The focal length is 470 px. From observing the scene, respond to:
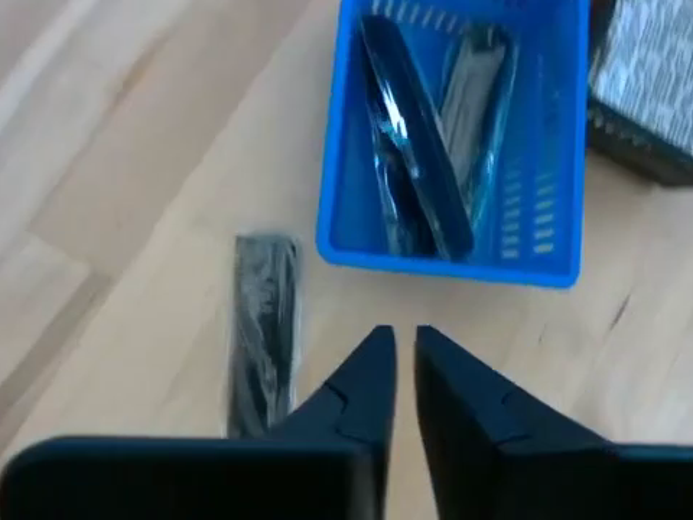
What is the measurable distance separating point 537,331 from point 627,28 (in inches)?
7.15

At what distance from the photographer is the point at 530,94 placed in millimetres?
239

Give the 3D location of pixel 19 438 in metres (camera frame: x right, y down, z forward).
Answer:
(-0.143, 0.078, 0.205)

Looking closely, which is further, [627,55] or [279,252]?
[627,55]

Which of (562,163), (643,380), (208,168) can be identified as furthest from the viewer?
(643,380)

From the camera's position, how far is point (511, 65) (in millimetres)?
250

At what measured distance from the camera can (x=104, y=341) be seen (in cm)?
21.5

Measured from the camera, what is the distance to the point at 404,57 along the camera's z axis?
0.769 ft

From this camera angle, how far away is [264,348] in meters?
0.227

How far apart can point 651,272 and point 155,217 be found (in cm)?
27.7

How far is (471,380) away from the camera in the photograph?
0.246 feet

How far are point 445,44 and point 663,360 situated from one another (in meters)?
0.220

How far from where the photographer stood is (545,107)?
0.227m

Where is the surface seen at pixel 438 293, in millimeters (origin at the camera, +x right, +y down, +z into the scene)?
(48, 18, 246)

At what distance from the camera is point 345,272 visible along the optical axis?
0.239 meters

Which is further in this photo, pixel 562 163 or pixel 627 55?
pixel 627 55

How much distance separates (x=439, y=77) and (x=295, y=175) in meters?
0.096
